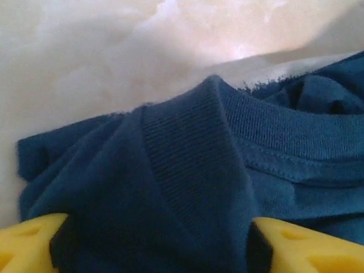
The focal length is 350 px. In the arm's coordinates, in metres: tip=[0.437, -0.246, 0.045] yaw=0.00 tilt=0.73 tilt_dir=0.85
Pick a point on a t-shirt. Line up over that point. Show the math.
T-shirt: pixel (182, 183)
Spot straight below the gripper: (161, 233)
Gap right in the picture: about 0.003 m
Gap up in the picture: about 0.014 m
Picture right, in the arm's axes = (cos(yaw), sin(yaw)) = (cos(0.00), sin(0.00)) = (1.000, 0.000)
Picture up, in the arm's axes = (-sin(yaw), cos(yaw)) = (0.000, 1.000)
Move = gap right * picture right + gap up * picture up = 0.003 * (1.000, 0.000) + 0.014 * (0.000, 1.000) = (0.003, 0.014) m
Target = tip + move = (0.437, -0.246) + (0.003, 0.014) = (0.440, -0.232) m
Distance to move = sqrt(0.003^2 + 0.014^2) = 0.014 m
Lined up to begin with (within 0.02 m)? 0.014 < 0.02, so yes
